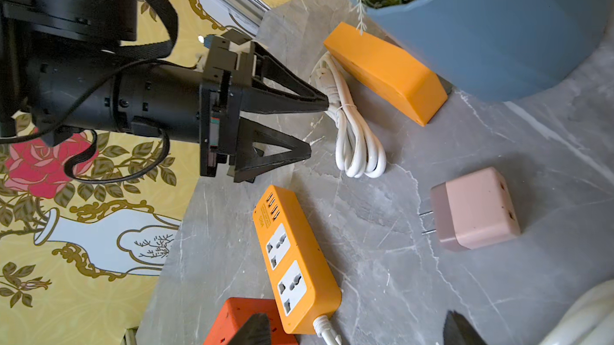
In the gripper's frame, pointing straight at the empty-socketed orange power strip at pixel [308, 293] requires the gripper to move down.
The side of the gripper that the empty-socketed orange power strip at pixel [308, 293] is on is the left.
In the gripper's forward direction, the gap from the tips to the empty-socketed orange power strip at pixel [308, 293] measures 11.6 centimeters.
